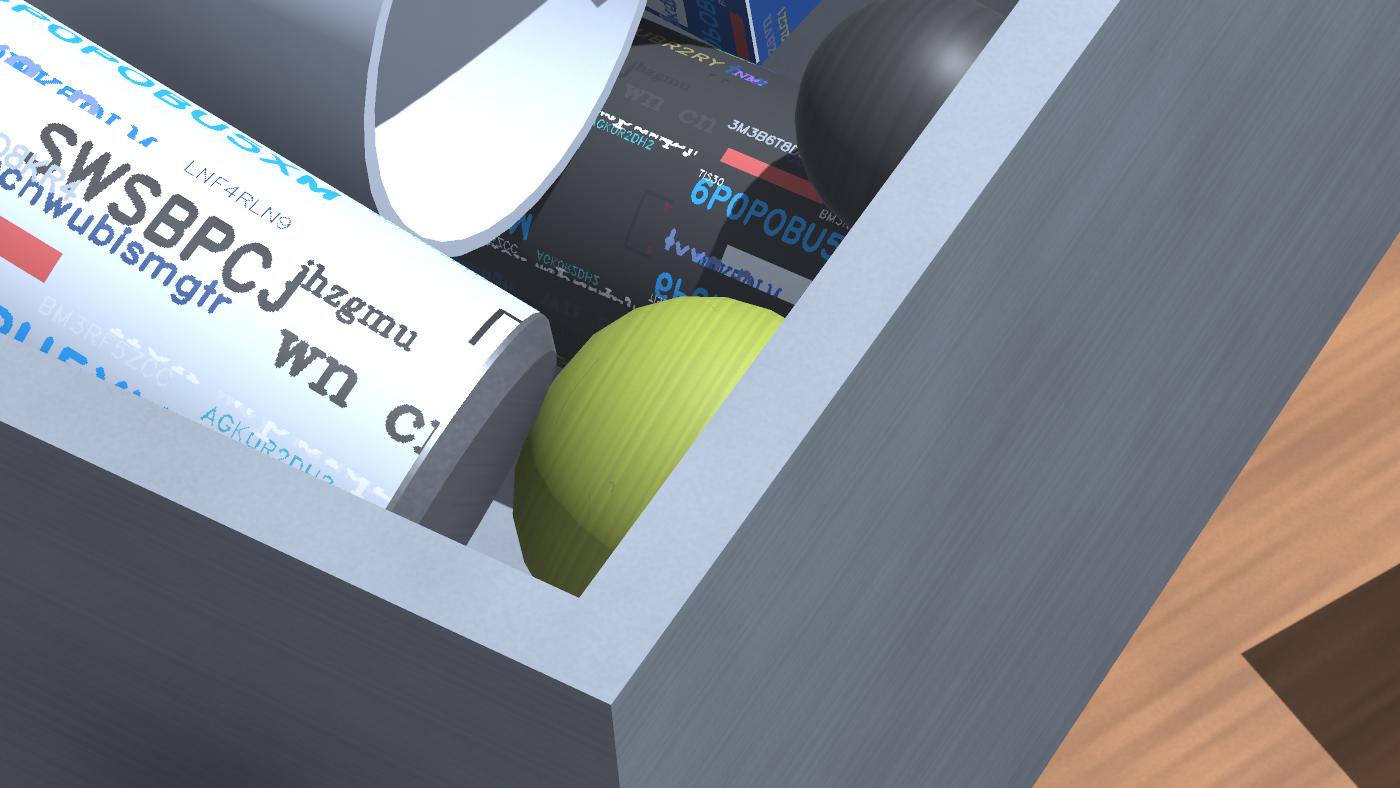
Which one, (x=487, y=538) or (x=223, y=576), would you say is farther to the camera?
(x=487, y=538)

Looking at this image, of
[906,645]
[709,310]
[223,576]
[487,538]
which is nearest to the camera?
[223,576]

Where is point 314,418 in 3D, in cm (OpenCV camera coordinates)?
(-5.8, 0.4, 83.6)

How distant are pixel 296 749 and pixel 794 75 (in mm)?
266

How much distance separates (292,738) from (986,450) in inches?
4.63

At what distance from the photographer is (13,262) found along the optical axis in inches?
33.11

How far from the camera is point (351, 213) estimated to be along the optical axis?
0.862 meters

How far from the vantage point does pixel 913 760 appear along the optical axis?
862mm

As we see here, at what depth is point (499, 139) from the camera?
93.4 cm

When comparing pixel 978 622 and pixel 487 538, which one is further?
pixel 487 538

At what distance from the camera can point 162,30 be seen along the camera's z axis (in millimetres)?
889

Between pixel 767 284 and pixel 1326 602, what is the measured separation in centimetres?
11.3

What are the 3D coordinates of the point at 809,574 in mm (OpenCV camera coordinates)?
(16, 26, 784)

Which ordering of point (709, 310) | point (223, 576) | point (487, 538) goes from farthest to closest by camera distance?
1. point (487, 538)
2. point (709, 310)
3. point (223, 576)

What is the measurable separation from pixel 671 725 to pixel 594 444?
0.127 metres

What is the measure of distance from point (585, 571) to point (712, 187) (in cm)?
8.1

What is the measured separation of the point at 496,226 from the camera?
0.920 metres

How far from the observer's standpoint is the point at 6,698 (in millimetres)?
834

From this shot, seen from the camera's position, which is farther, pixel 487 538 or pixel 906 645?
pixel 487 538

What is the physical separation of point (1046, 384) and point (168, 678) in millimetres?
145

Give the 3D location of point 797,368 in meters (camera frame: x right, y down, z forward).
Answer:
(0.014, -0.004, 0.768)

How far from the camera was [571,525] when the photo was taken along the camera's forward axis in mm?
881

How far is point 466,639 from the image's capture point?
0.742m
